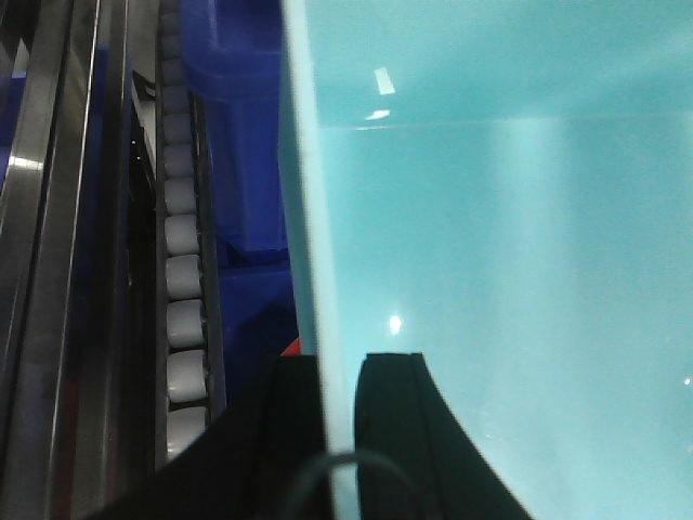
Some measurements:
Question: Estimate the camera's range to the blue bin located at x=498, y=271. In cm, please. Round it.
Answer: about 21 cm

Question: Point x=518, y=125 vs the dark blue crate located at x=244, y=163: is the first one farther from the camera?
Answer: no

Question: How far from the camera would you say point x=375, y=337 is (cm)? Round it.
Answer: about 20 cm

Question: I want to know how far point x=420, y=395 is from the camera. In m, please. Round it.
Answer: about 0.09 m

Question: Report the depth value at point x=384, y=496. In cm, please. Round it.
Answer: about 7 cm

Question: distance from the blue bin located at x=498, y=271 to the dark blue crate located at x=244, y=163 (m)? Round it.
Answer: about 0.17 m

